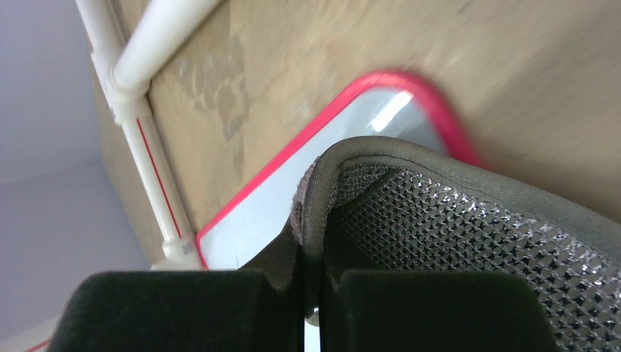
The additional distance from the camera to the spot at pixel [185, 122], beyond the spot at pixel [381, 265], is 0.13m.
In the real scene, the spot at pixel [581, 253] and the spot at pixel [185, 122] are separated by 0.26m, point to point.
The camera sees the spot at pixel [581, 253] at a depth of 0.08m.
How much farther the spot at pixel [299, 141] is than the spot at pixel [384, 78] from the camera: 0.05m.
